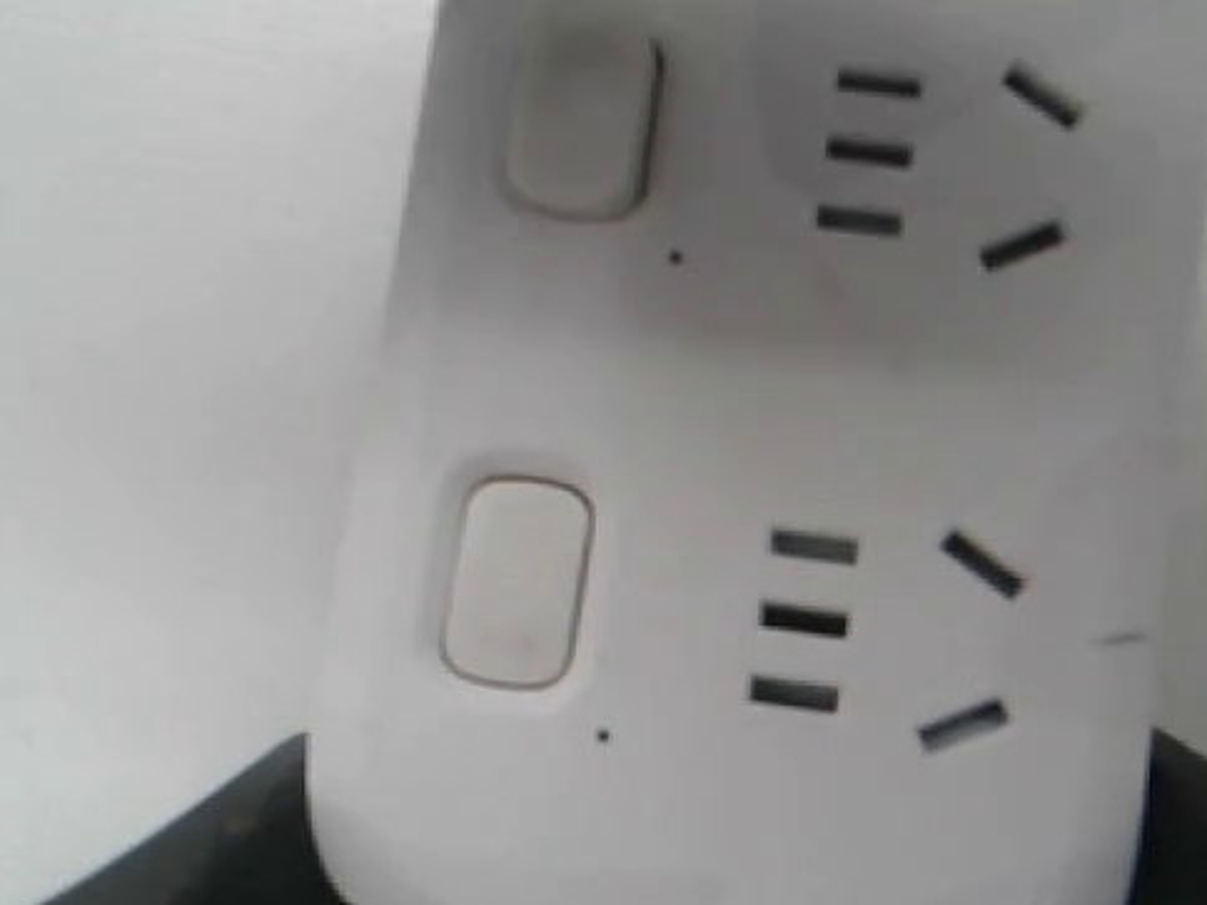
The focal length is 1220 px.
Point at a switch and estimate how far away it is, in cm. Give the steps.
Position in the image: (527, 527)
Opposite edges: (502, 684), (533, 479)
Size in the image = √((533 − 502)² + (684 − 479)²) = 207 px
True size ≈ 1.7 cm
Depth = focal length × true size / size in the image = 1220 × 1.7 / 207 = 10.0 cm
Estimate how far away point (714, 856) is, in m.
0.096
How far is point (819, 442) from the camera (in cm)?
10.1
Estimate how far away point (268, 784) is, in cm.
10.2
